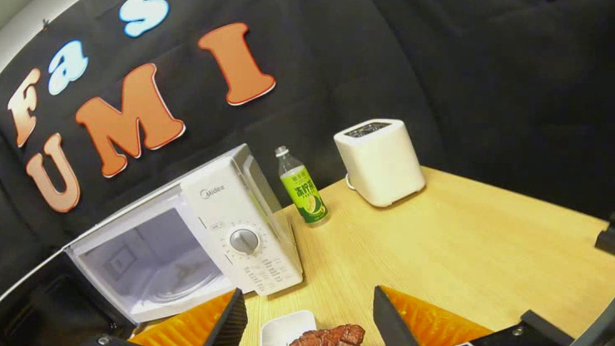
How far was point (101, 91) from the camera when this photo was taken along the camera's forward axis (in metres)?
0.71

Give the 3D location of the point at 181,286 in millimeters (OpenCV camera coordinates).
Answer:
(-257, 264, 454)

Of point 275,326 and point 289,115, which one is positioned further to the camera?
point 289,115

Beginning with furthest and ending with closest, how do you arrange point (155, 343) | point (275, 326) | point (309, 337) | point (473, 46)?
point (473, 46)
point (275, 326)
point (309, 337)
point (155, 343)

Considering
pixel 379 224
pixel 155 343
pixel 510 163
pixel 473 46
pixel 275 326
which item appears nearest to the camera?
pixel 155 343

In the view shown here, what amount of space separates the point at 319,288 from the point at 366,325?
12.5 cm

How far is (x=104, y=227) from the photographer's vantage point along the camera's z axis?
356mm

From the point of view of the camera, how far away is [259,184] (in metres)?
0.48

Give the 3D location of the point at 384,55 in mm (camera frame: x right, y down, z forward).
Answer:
(283, -493, 862)

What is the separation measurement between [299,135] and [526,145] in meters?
0.74

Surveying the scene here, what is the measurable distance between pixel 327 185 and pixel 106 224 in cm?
70.5

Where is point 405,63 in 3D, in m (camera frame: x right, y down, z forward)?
(0.372, -0.471, 0.878)

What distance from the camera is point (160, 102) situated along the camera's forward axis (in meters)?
0.77

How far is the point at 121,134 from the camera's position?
75.5 centimetres

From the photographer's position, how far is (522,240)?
25.7 cm

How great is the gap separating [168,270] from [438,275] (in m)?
0.60

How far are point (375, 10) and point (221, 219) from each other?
0.99 meters

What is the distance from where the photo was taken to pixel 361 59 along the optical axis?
85.6 cm

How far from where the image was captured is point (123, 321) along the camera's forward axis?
367 mm

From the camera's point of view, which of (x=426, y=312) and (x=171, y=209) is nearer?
(x=426, y=312)

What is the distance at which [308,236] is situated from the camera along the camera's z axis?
57.0 centimetres

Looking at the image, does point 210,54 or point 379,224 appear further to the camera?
point 210,54

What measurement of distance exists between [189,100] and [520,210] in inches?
36.63
